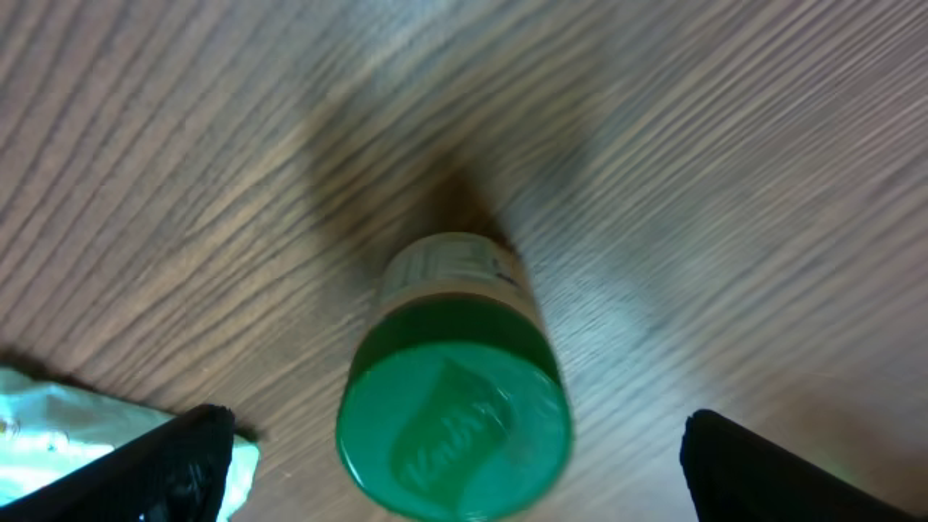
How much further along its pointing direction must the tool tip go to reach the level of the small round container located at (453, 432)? around 0.9in
